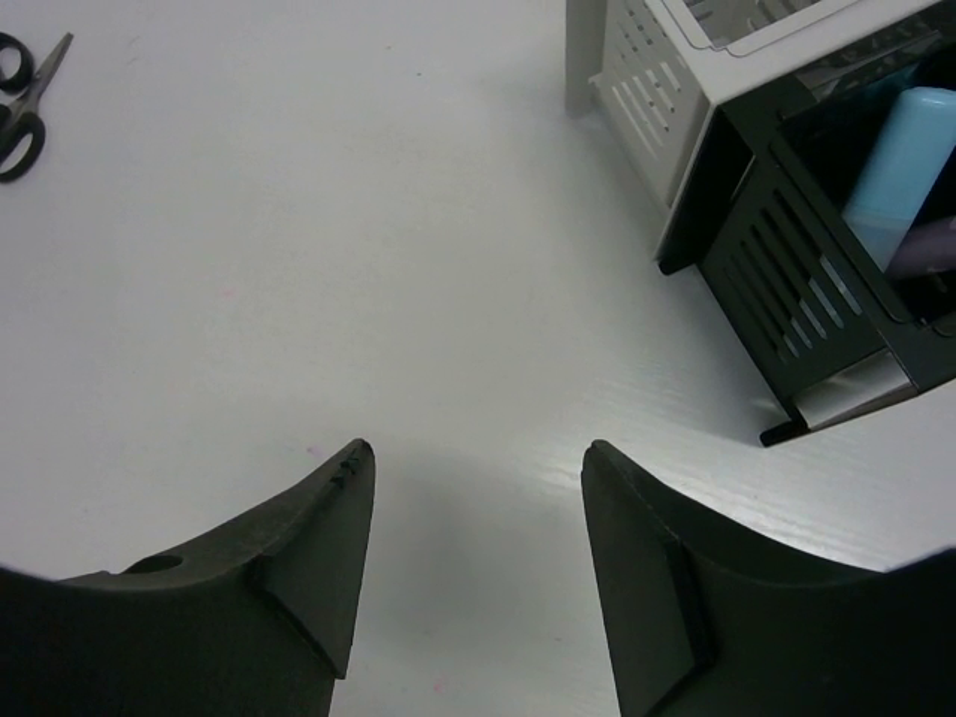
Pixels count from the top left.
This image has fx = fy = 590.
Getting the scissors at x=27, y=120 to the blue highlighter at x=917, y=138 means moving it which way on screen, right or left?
Right

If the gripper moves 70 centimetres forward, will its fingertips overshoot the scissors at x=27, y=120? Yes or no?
Yes

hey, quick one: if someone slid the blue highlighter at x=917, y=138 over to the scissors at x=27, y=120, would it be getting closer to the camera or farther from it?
Farther

